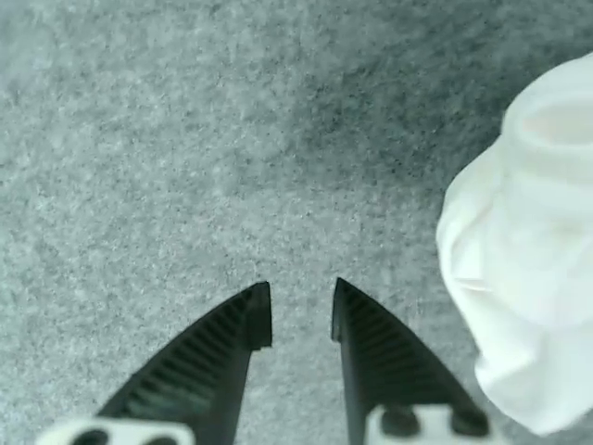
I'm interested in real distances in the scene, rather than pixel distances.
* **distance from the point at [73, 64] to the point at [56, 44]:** 0.4 inches.
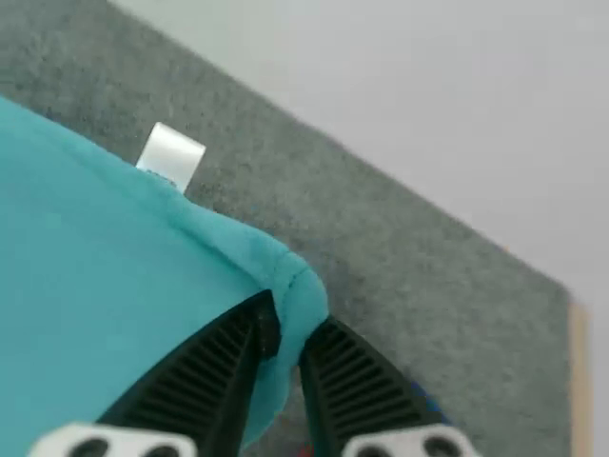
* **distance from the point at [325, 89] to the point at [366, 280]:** 9.0 inches.
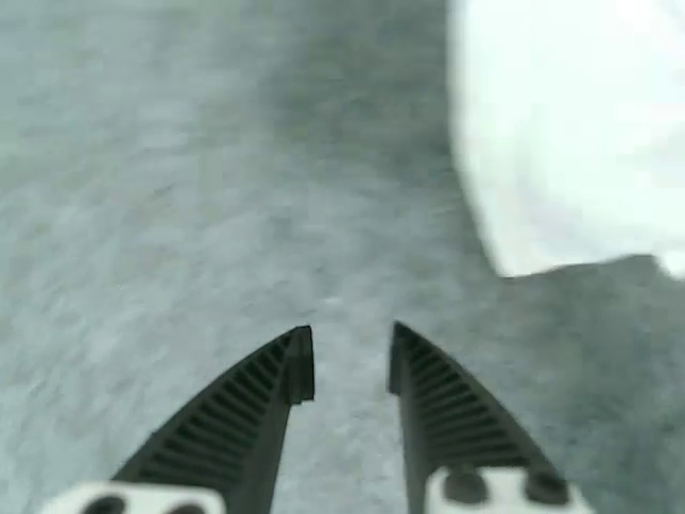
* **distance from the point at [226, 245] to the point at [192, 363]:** 2.2 inches.
